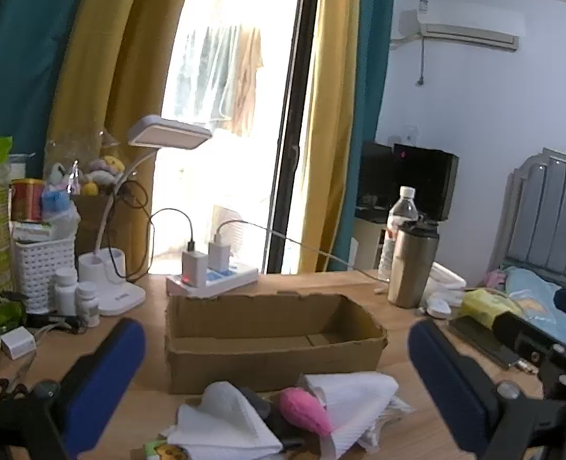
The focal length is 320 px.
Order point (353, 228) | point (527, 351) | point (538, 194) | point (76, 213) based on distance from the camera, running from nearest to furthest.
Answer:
point (527, 351) < point (76, 213) < point (353, 228) < point (538, 194)

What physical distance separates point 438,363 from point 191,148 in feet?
1.44

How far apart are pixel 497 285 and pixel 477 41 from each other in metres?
1.74

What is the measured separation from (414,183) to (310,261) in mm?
1100

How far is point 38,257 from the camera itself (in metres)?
0.35

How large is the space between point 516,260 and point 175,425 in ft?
7.76

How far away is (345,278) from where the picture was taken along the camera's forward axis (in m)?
0.73

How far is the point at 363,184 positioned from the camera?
1853 mm

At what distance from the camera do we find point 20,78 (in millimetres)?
428

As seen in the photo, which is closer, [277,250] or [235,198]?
[277,250]

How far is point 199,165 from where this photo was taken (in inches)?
74.81

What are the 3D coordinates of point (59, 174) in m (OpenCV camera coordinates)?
(-0.397, -0.101, 0.461)

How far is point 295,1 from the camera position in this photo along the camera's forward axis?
51.50 inches

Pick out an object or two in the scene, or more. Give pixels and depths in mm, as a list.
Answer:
- desk lamp (168,133): 365 mm
- white basket (45,266): 366 mm
- power strip (214,279): 574 mm
- pink plush (306,412): 255 mm
- empty cardboard box (272,339): 445 mm

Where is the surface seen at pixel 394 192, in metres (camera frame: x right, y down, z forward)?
(0.756, -0.254, 2.064)

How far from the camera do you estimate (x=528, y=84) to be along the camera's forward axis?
161.1 centimetres

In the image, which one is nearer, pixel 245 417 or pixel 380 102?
pixel 245 417

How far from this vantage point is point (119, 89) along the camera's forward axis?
0.58m
